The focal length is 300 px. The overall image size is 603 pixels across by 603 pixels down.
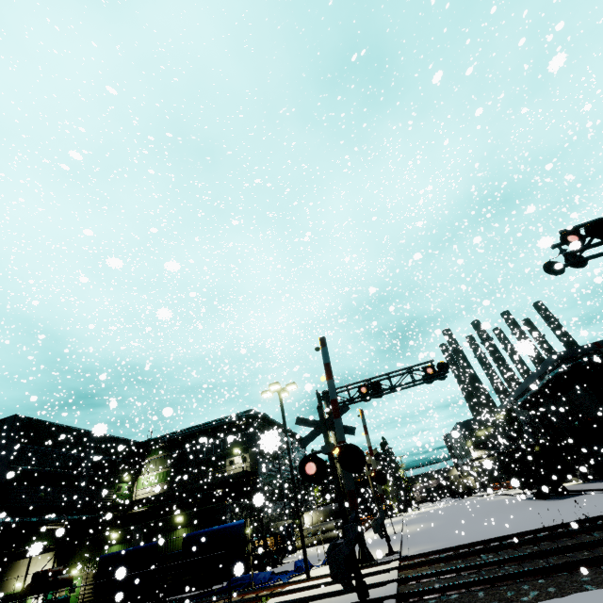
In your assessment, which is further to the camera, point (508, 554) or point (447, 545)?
point (447, 545)

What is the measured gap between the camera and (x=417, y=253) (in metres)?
5.28

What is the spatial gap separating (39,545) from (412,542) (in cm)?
2451

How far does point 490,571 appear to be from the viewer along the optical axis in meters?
9.54

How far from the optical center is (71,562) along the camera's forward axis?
88.6 feet

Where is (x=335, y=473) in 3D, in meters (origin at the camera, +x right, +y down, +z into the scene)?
(0.99, 4.94, 8.66)

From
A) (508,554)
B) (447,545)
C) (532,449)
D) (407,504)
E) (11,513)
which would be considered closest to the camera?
(508,554)

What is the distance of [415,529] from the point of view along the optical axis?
28344 mm

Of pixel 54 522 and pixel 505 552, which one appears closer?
pixel 505 552

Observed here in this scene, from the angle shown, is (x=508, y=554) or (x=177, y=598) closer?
(x=508, y=554)

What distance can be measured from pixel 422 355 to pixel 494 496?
56.0 metres

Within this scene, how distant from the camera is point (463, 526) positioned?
75.1 ft

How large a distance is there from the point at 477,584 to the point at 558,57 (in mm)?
11549

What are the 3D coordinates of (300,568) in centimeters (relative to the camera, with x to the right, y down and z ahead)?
(-8, 1603, 1809)

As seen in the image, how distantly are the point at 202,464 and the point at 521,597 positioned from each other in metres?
36.2

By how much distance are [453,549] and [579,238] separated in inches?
544

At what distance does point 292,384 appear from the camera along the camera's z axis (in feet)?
66.5

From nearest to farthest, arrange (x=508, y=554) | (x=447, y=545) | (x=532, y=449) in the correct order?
(x=508, y=554) → (x=447, y=545) → (x=532, y=449)

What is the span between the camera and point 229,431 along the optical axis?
37688 mm

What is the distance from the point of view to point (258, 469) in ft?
113

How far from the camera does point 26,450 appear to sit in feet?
89.9

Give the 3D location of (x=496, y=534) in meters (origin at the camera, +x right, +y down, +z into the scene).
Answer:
(10.53, 12.62, 16.31)

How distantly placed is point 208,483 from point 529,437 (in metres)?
42.6
